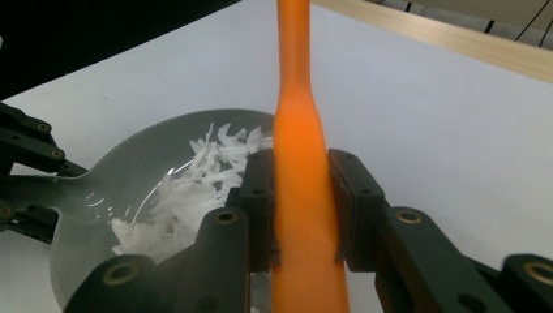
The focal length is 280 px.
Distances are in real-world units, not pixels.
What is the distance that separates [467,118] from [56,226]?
0.311m

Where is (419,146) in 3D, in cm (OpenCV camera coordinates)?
(11.4, -0.8, 22.4)

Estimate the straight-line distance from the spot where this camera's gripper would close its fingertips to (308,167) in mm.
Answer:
10

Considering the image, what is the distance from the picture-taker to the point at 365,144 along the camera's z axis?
0.232 metres

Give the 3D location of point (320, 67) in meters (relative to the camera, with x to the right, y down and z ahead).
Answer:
(0.049, -0.099, 0.312)

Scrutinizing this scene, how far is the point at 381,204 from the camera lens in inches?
3.01

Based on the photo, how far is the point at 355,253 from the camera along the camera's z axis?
3.12 inches

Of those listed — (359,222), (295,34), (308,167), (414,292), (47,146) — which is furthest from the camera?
(47,146)

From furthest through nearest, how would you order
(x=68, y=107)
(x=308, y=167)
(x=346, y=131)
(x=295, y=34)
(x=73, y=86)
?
(x=73, y=86)
(x=68, y=107)
(x=346, y=131)
(x=295, y=34)
(x=308, y=167)

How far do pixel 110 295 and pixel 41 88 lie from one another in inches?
16.24

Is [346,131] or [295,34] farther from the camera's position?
[346,131]

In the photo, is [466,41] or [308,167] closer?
[308,167]

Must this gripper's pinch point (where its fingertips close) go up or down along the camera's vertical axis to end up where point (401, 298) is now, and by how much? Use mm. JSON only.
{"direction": "down", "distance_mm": 23}

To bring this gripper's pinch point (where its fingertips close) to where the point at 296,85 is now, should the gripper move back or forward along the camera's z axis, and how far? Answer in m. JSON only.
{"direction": "forward", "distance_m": 0.040}

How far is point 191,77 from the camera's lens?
0.327 m

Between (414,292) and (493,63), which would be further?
(493,63)

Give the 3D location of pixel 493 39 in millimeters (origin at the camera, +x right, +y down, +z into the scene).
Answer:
(271, -145, 348)

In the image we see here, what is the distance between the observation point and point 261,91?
294 mm

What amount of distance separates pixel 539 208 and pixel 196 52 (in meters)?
0.369

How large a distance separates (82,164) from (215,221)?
23.8cm

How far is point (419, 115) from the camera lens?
247mm

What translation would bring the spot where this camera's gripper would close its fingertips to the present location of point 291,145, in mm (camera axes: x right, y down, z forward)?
(-2, -13, 3)

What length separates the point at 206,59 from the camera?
1.151ft

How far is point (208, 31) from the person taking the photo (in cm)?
40.3

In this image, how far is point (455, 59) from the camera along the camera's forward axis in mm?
295

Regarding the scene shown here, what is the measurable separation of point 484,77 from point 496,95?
2.8 centimetres

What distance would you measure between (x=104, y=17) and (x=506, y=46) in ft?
1.961
